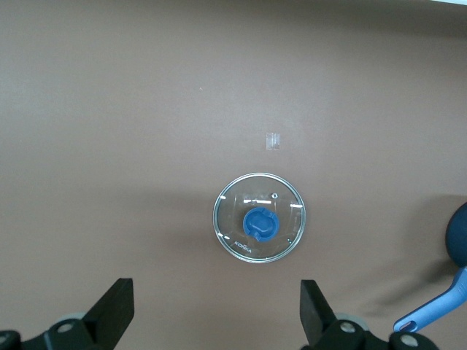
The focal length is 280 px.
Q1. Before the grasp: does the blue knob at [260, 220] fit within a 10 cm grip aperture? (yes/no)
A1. Yes

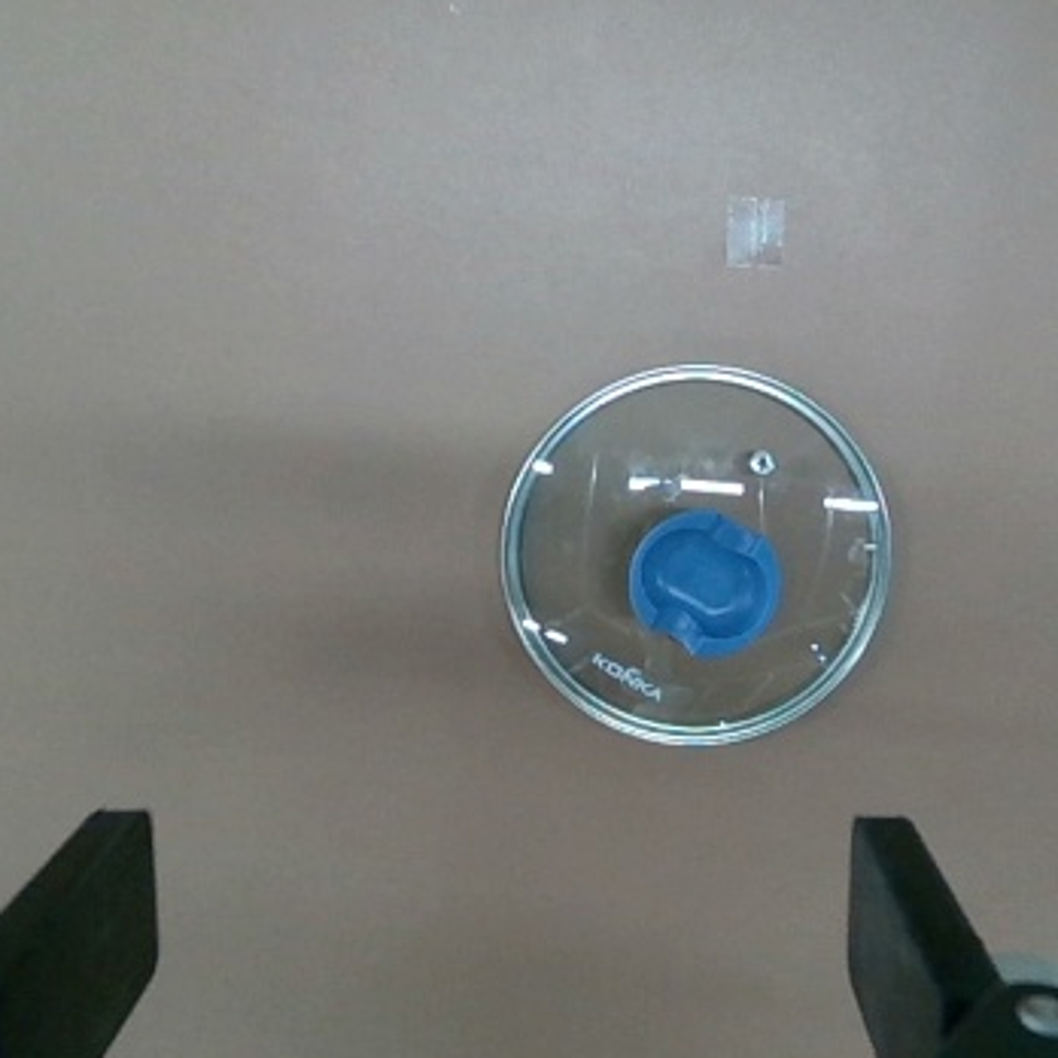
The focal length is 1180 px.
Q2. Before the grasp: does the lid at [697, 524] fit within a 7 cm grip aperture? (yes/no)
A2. No

